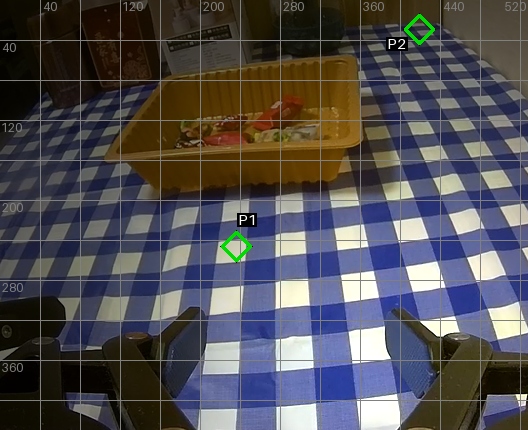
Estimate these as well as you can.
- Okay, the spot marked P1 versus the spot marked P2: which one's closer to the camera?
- the spot marked P1
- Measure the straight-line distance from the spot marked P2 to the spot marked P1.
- ~0.622 metres
